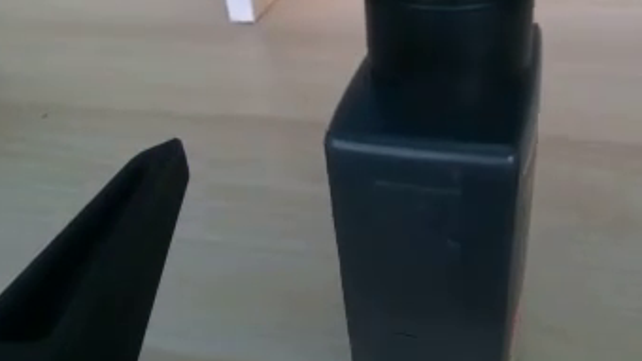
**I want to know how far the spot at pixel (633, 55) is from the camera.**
329 mm

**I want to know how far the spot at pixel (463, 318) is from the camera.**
120 mm

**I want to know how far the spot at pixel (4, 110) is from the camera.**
363 mm

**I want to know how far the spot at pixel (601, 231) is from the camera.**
222 mm

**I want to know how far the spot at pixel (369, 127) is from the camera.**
105 mm

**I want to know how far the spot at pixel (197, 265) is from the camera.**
236 mm

